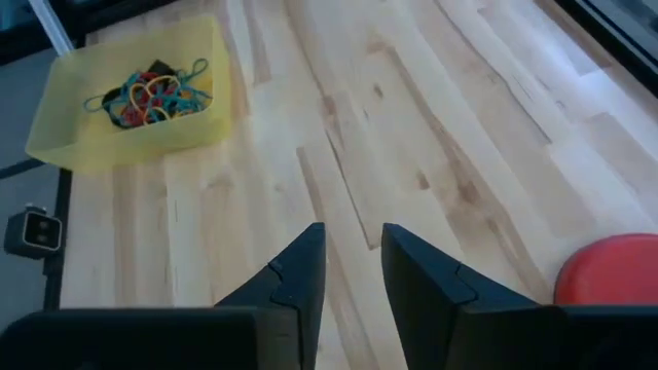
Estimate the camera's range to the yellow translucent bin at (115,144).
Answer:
16.8 in
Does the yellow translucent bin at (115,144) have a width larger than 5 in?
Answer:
yes
